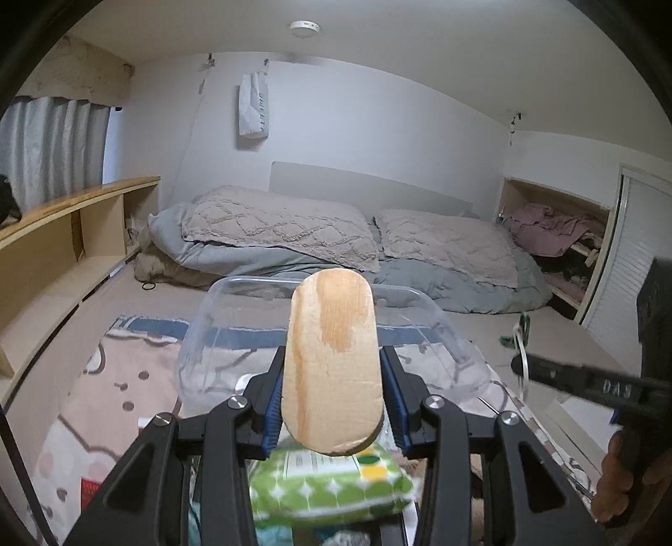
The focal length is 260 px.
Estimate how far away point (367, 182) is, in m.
1.174
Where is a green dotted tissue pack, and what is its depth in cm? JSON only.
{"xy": [326, 483], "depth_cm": 18.9}
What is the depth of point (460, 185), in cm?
127.5
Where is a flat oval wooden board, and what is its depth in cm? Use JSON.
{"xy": [332, 361], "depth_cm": 9.8}
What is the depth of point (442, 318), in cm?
40.4
